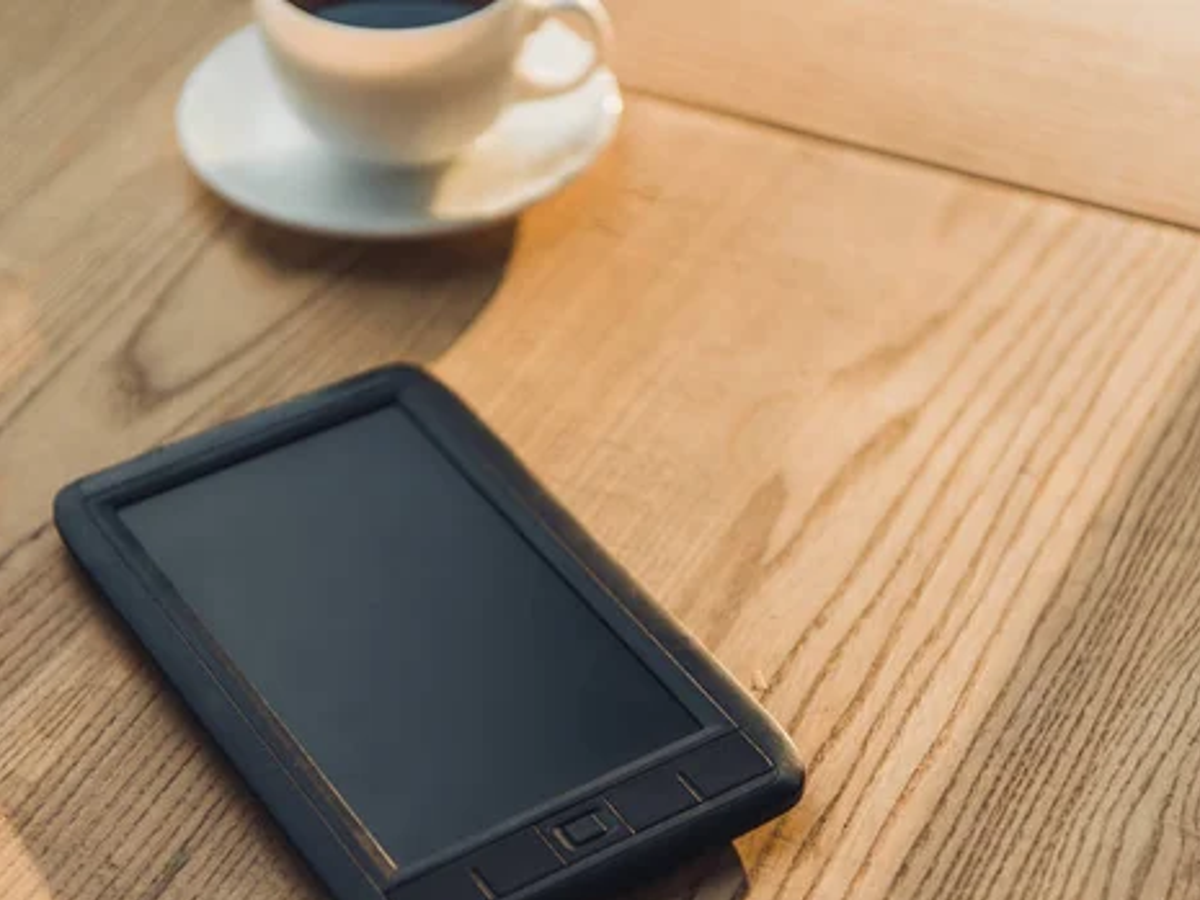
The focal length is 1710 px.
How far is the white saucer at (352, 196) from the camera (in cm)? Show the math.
Edges: (174, 126), (621, 118)
Physical span: about 23.7 cm
Span in the image = sqrt((621 - 174)^2 + (126 - 118)^2) = 447 px
Distance from the camera = focal length * physical span / span in the image = 1710 * 23.7 / 447 = 90.7 cm
